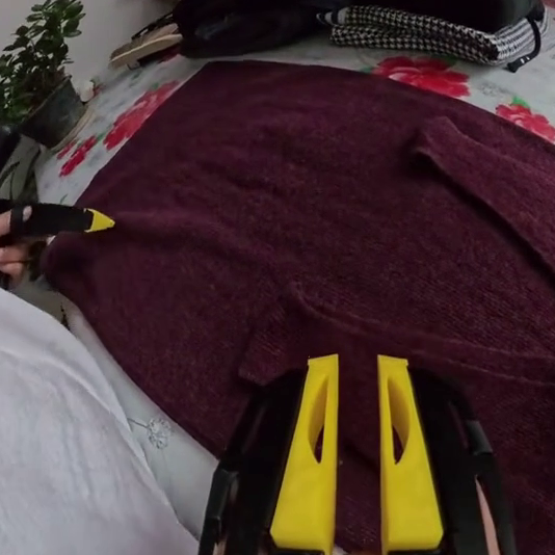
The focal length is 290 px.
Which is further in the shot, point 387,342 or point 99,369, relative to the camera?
point 99,369

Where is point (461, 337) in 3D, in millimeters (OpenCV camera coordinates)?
(135, 38, 183)

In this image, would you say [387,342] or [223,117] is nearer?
[387,342]

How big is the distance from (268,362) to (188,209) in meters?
0.223

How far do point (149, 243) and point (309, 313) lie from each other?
9.17 inches

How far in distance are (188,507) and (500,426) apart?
0.903 feet

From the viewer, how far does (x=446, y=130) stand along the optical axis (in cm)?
26.4

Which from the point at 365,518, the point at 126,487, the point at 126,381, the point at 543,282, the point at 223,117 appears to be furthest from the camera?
the point at 223,117

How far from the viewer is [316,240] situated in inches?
10.53

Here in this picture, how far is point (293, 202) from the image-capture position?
298 mm

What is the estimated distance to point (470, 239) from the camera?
0.216 meters

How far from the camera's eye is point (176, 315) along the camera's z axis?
28.9 centimetres

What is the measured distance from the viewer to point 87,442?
24.0cm

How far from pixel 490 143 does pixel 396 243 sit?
0.577 feet

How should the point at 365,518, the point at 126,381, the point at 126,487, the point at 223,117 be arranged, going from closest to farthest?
the point at 365,518 → the point at 126,487 → the point at 126,381 → the point at 223,117

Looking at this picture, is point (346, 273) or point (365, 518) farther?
point (346, 273)

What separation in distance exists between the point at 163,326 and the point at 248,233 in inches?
4.91

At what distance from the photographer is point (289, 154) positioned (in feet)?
1.096

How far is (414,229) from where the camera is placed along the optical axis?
0.238m

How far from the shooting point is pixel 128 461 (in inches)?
9.51

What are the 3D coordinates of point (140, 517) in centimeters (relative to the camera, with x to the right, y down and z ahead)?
(-15.4, 21.7, 21.2)

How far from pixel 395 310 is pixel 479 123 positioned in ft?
0.857

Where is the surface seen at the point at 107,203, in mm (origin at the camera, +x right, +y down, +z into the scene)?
(-279, -135, 456)
